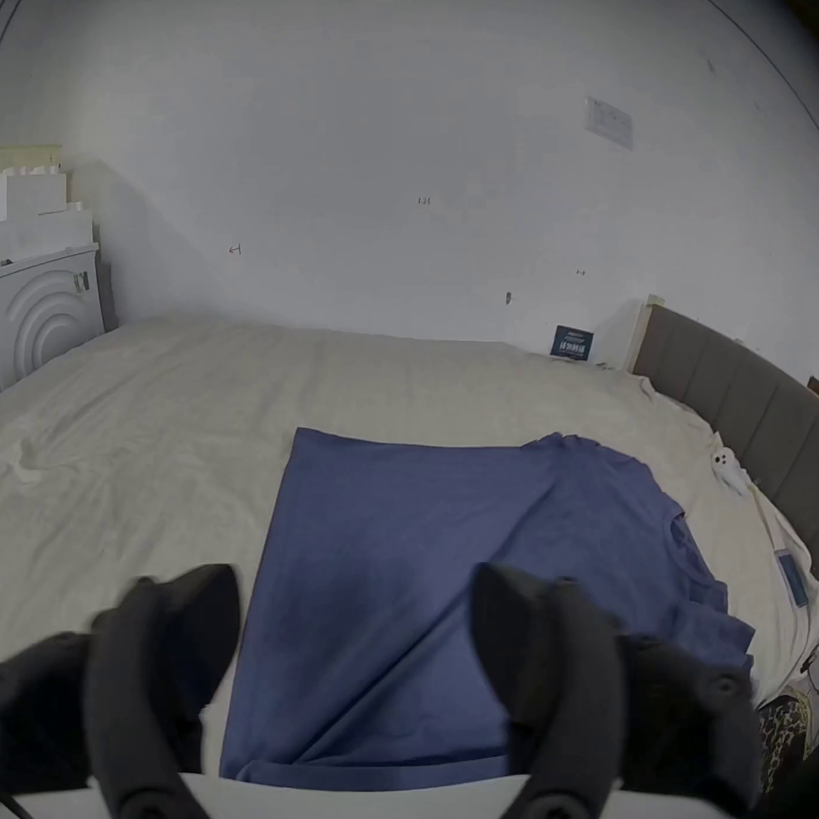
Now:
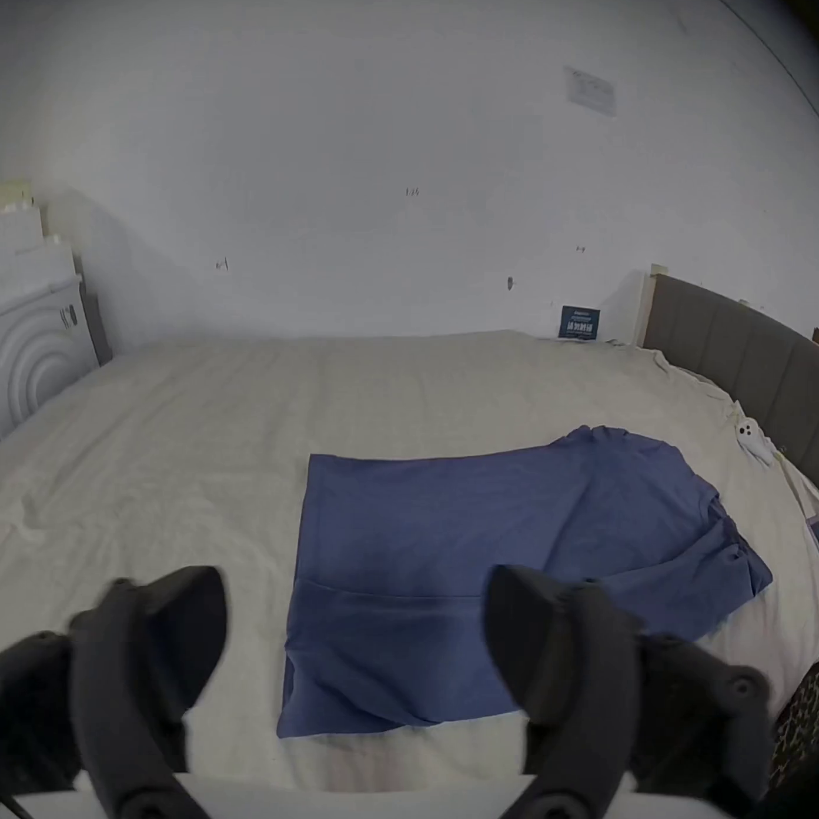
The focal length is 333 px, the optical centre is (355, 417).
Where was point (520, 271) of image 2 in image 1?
[518, 287]
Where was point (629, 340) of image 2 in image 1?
[619, 365]
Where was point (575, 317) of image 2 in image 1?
[568, 337]
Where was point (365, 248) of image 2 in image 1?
[373, 249]
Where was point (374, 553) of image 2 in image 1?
[345, 518]
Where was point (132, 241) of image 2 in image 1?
[151, 216]
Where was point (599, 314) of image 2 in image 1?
[592, 337]
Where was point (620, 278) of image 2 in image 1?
[617, 305]
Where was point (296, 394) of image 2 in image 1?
[291, 376]
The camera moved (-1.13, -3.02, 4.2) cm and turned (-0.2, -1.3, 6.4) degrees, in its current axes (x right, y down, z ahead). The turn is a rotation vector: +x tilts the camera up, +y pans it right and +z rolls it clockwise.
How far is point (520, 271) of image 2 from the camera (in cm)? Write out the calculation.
In image 1: (518, 287)
Lens distortion: too large to triangulate
Estimated depth ≈ 97.7 cm
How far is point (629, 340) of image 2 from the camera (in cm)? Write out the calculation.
In image 1: (619, 365)
Lens distortion: too large to triangulate
Estimated depth ≈ 104.8 cm
